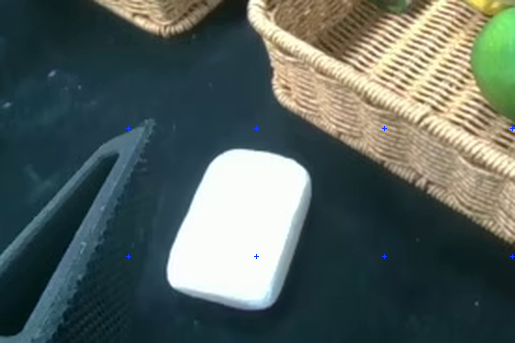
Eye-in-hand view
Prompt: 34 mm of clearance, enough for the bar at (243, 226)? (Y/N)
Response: N

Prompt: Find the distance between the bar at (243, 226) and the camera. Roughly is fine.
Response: 322 mm

